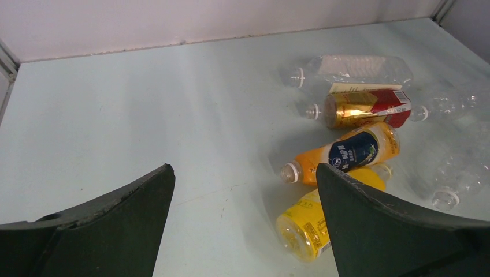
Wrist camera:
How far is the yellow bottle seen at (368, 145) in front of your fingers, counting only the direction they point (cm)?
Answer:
~16.1 centimeters
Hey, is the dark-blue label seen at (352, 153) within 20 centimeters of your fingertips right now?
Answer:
no
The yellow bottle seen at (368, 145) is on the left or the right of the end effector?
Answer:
right
